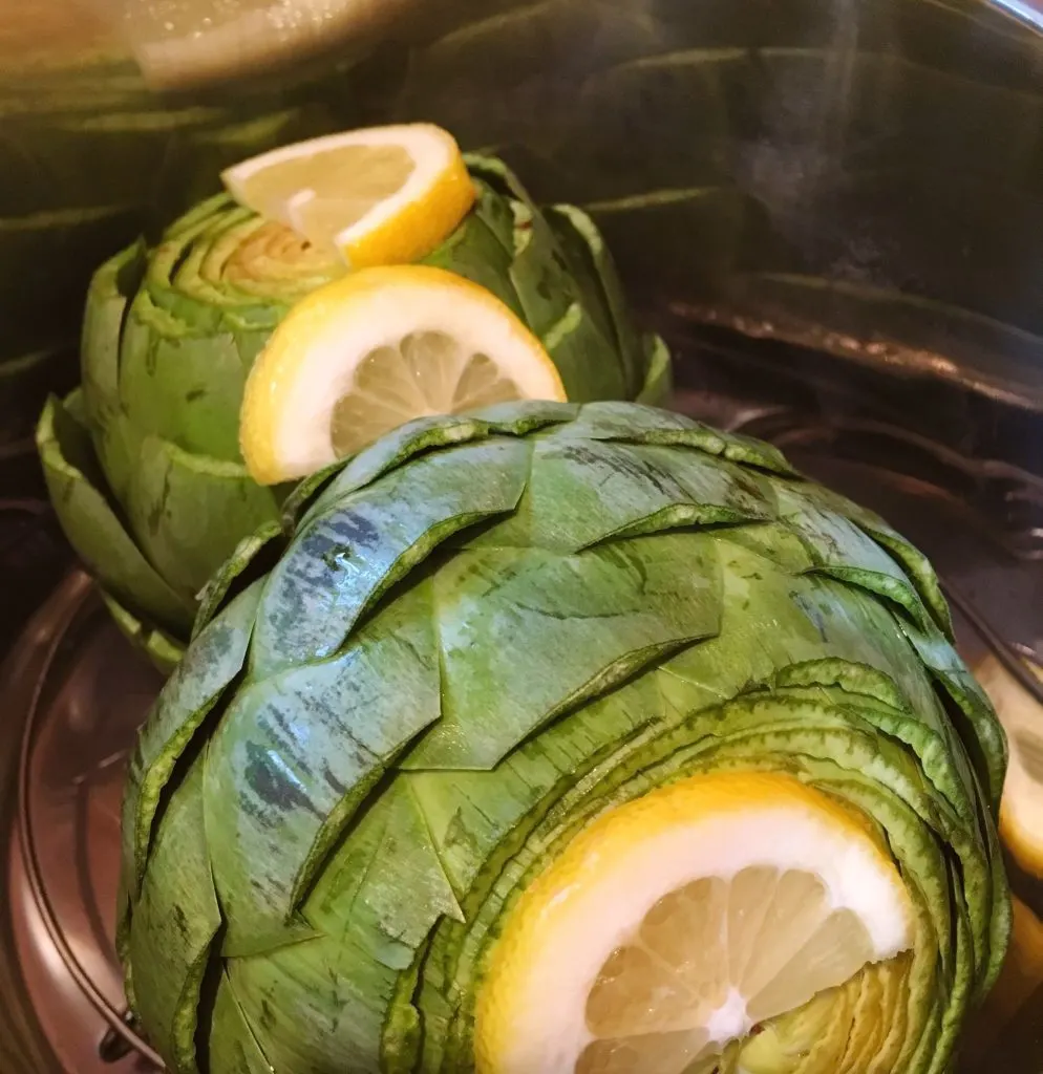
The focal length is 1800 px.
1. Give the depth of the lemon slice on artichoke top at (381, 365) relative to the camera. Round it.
11 in
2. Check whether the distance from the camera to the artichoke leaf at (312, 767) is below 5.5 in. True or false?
false
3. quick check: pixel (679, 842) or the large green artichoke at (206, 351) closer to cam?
pixel (679, 842)
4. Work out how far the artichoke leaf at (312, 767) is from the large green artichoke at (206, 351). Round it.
4 in
